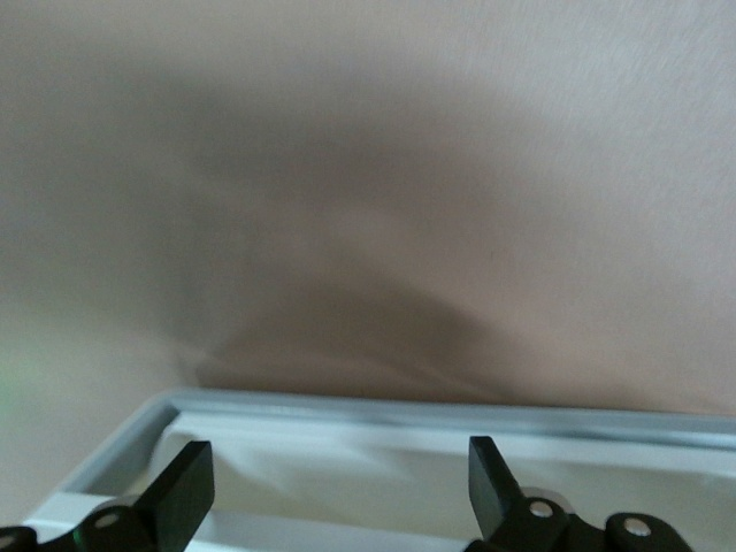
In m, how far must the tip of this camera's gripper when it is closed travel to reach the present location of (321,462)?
0.051

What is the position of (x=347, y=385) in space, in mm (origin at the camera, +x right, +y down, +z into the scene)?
(-11, 50, 215)

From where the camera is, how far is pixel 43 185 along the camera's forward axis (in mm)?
209

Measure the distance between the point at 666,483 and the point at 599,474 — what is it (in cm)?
2.3

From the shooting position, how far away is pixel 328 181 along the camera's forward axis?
17.4 centimetres

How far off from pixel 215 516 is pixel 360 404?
7.7cm

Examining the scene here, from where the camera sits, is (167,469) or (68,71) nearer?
(167,469)

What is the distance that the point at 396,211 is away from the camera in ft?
0.566

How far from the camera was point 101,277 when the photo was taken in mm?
224

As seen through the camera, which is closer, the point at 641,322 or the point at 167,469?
the point at 167,469

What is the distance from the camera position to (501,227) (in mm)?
165

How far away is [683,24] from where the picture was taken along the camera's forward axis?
12.8cm

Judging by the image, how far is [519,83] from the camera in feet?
0.474

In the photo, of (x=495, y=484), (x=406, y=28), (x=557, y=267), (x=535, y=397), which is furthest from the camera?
(x=535, y=397)

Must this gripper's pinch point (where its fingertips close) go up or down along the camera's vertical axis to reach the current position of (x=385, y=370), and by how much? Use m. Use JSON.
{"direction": "up", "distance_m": 0.021}

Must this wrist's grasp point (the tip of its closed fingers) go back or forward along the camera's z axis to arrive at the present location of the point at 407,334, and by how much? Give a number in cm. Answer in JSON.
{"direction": "forward", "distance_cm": 3.0}

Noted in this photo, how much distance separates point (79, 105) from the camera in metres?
0.187

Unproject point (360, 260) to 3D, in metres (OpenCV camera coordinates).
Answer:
(-0.005, -0.009, 0.185)

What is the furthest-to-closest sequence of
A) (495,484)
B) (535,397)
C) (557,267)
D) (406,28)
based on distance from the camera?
(535,397)
(557,267)
(406,28)
(495,484)

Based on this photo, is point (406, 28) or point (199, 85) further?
point (199, 85)

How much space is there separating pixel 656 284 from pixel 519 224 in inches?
2.11

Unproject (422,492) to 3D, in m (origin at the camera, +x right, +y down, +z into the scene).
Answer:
(0.023, 0.095, 0.200)

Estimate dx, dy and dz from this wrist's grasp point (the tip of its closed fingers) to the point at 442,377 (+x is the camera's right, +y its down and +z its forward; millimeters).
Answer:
(42, -19, 36)

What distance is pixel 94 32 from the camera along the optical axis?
17.2cm

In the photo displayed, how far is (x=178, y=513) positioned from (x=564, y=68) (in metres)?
0.176

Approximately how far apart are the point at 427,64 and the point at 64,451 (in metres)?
0.331

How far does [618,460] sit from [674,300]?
0.064 metres
